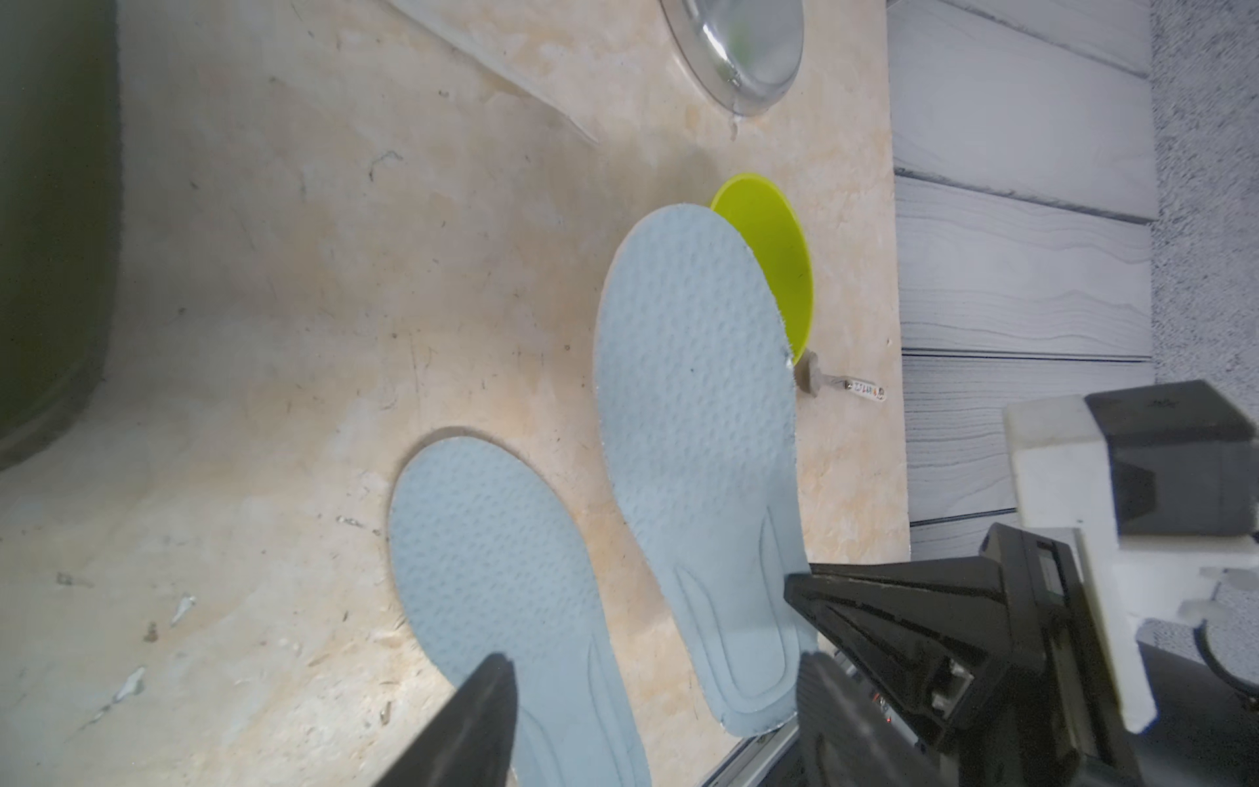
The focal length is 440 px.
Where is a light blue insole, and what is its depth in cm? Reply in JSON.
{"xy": [487, 550], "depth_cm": 20.2}
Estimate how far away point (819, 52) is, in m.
0.414
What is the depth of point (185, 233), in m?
0.140
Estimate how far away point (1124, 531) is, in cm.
11.4
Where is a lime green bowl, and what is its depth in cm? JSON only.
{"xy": [749, 201], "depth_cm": 27.6}
